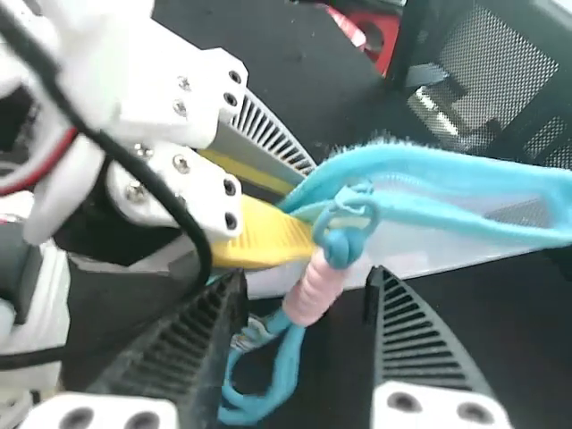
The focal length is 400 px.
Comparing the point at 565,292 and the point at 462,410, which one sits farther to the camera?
the point at 565,292

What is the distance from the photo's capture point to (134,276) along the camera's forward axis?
0.291 meters

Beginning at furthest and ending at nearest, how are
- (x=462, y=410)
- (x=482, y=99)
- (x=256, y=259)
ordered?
1. (x=482, y=99)
2. (x=256, y=259)
3. (x=462, y=410)

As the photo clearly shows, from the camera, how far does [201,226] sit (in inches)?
4.04

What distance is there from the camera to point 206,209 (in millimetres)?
106

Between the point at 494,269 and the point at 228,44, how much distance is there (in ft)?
1.303

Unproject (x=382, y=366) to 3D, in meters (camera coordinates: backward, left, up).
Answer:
(-0.086, -0.021, -0.033)

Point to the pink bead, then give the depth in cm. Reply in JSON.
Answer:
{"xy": [313, 288], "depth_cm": 15.9}

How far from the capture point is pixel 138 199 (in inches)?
3.74

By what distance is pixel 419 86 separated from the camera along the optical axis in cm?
56.3

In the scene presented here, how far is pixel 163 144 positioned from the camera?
10.2cm

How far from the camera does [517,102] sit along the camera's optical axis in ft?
1.519

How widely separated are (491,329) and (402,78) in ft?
1.184

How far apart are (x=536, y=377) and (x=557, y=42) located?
315mm

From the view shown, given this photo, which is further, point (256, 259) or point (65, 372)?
point (65, 372)

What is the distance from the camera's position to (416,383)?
0.081 meters

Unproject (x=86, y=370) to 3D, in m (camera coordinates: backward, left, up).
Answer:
(-0.246, 0.117, -0.097)
